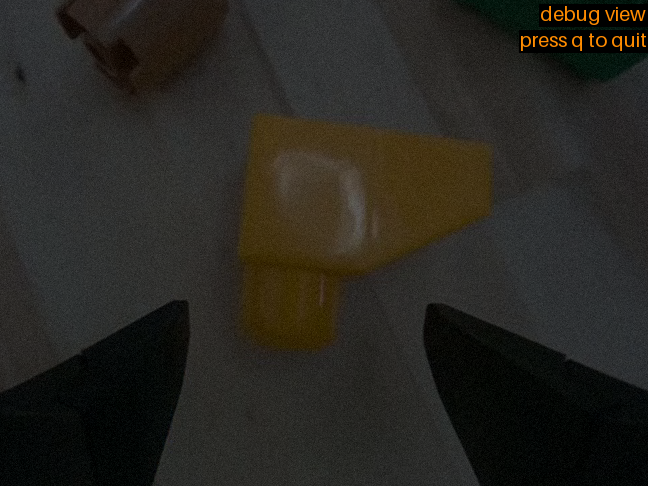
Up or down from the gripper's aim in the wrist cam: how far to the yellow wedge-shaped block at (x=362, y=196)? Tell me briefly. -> Looks like 2.9 centimetres up.
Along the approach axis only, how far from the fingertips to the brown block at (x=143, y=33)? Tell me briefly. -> 3.6 centimetres ahead.
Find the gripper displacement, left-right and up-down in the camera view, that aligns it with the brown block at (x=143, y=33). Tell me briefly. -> Slide 4.5 centimetres left and 6.8 centimetres up.
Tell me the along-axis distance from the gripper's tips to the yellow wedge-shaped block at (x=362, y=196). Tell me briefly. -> Looks like 1.0 centimetres.
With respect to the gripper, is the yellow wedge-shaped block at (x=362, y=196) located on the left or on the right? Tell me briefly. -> Confirmed: right.
